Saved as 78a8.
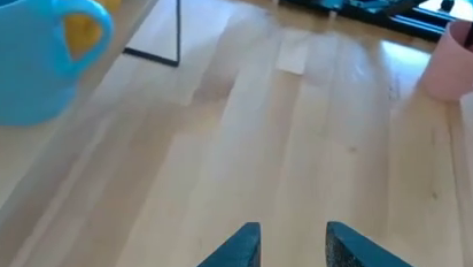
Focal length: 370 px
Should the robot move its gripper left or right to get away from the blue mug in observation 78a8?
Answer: right
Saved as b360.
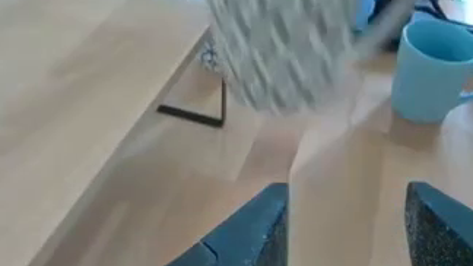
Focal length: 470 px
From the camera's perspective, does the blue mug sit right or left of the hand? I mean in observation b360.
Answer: right
